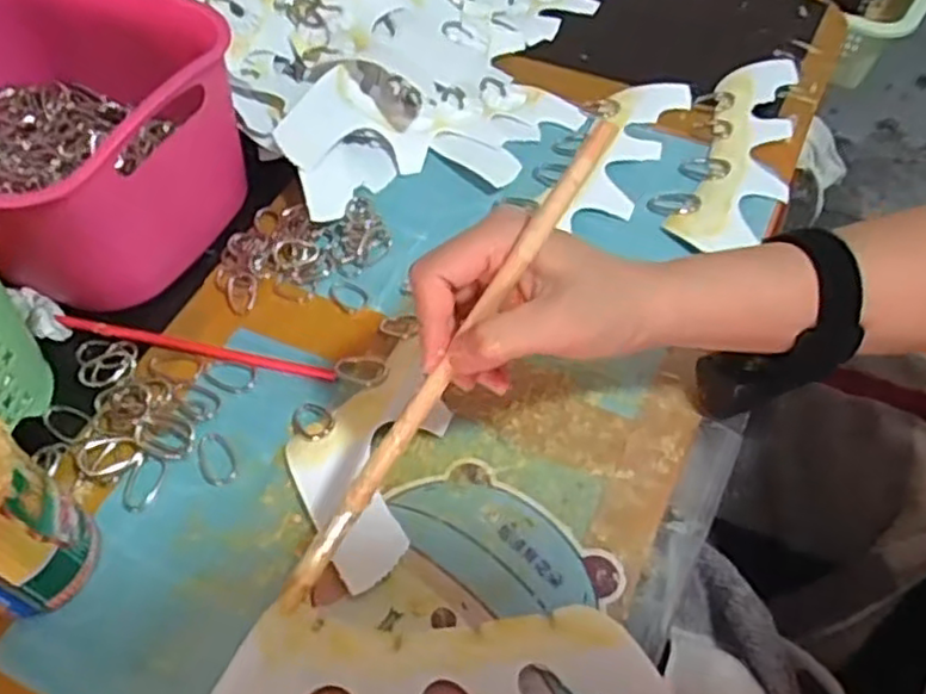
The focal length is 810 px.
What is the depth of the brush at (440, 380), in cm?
35.6
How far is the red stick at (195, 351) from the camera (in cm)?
49.6
